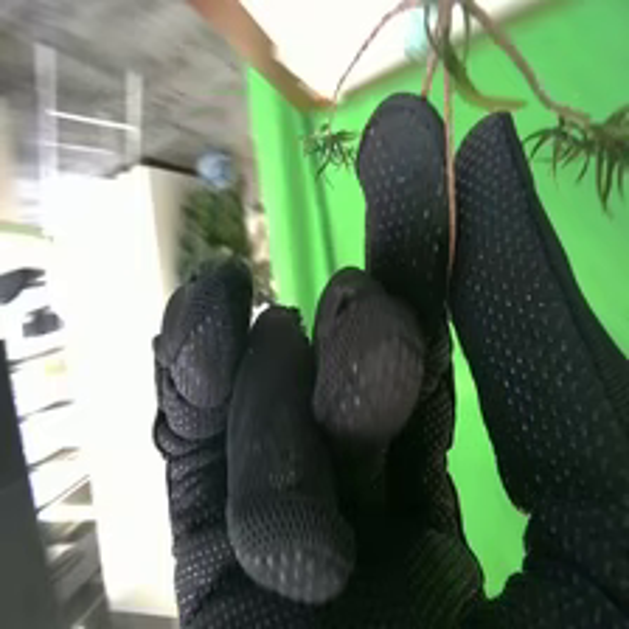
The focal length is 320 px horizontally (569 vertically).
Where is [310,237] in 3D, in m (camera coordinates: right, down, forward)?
(-0.031, -0.185, 1.392)

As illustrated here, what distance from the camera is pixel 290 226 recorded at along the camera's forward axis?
1336 mm

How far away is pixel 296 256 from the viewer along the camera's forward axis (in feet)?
4.441

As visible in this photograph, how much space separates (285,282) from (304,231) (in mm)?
151

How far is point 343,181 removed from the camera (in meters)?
1.294

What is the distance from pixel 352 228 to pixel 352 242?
1.26 inches

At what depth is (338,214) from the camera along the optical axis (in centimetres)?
131.6

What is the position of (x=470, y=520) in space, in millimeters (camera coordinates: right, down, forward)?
(554, 425, 1140)

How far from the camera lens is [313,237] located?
4.500 feet

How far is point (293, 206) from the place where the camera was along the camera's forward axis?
1.349 meters

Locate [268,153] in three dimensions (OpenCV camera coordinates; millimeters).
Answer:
(-211, -386, 1365)

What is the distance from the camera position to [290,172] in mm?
1341

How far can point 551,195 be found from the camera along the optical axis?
983 millimetres

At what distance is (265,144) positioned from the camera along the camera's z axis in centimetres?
136.9
